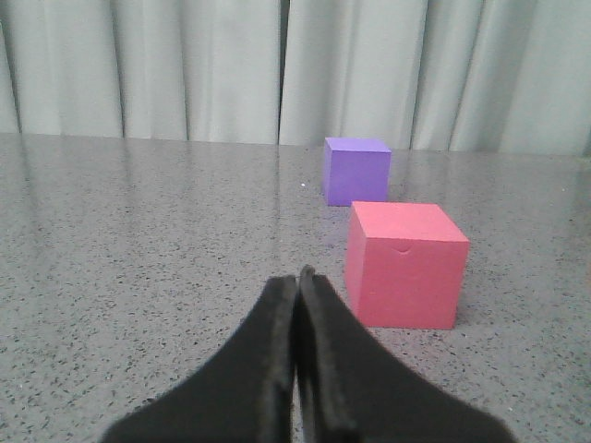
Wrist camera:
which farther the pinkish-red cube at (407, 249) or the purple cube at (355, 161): The purple cube.
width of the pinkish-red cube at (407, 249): 0.08 m.
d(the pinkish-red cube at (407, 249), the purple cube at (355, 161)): 0.21 m.
